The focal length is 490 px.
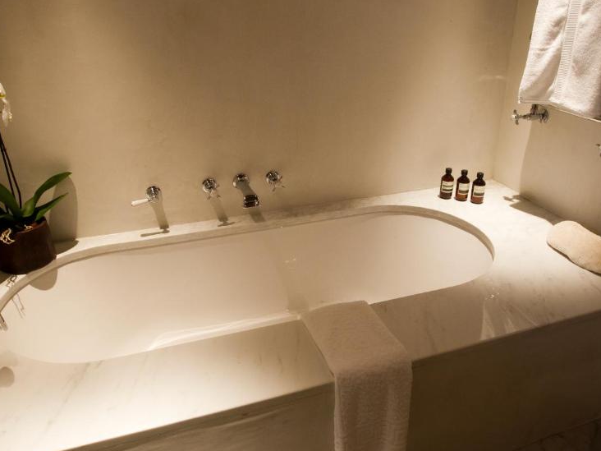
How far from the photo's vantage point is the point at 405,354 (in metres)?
1.16

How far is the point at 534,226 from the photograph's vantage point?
1.83 metres

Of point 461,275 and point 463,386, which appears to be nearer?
point 463,386

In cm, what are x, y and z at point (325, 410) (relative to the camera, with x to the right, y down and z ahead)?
(6, 43, 116)

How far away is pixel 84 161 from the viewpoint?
1.72m

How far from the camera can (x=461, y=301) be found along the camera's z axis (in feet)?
4.59

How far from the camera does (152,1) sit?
5.10ft

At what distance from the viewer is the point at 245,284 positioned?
6.60 ft

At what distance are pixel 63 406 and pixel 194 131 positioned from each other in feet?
3.25

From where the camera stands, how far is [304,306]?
210 centimetres

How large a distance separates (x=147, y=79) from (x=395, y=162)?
3.36ft

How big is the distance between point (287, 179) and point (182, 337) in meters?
0.75

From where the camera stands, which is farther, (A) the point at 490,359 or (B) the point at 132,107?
(B) the point at 132,107

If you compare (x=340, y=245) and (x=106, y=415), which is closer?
(x=106, y=415)

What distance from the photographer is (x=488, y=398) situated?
1.36m

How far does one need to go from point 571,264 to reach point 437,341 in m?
0.65

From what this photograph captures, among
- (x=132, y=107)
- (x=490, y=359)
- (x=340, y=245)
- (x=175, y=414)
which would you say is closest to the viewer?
(x=175, y=414)

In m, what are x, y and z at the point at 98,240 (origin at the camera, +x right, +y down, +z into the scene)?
(-0.73, 0.05, 1.83)

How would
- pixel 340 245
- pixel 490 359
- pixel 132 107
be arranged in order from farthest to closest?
1. pixel 340 245
2. pixel 132 107
3. pixel 490 359

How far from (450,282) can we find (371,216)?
0.41 metres

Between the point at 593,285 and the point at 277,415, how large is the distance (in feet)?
3.33

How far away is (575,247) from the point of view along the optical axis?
5.14ft

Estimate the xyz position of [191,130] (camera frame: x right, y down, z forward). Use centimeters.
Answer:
(-38, -34, 176)
